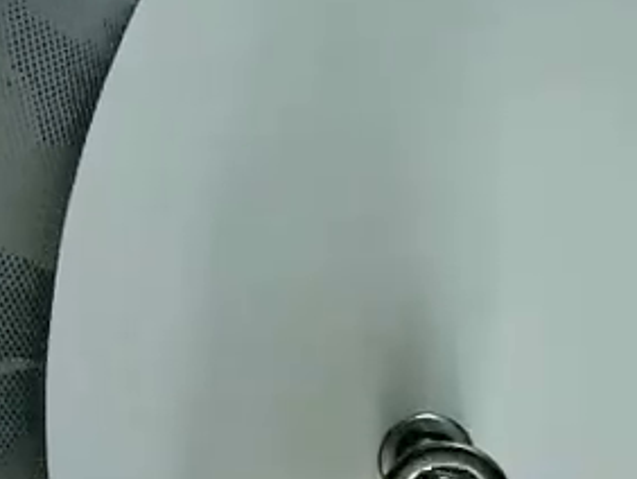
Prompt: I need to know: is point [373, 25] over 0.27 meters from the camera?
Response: no

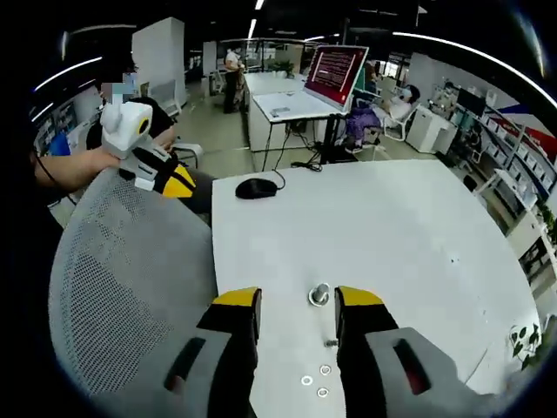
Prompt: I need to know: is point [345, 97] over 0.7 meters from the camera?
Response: no

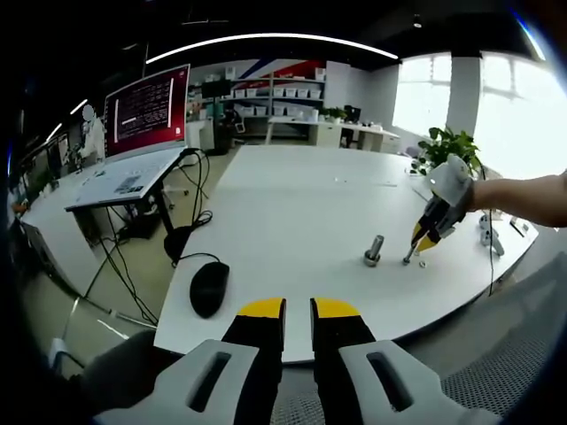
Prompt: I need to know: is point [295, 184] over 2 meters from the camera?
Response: no

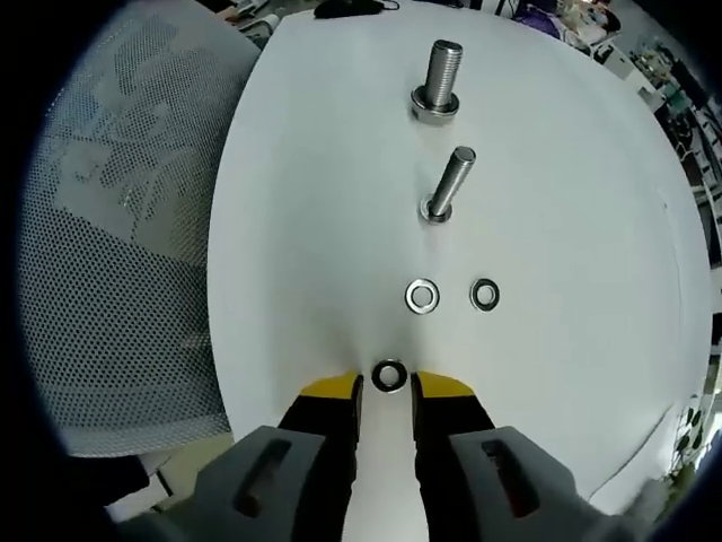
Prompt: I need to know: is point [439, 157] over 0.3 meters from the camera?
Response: no

